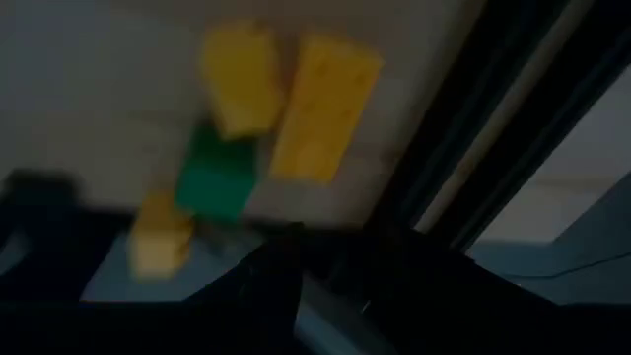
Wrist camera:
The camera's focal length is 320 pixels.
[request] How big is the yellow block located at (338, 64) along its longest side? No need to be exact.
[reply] Around 7cm long.
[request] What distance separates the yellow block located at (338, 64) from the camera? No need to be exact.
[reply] Somewhere near 13cm.
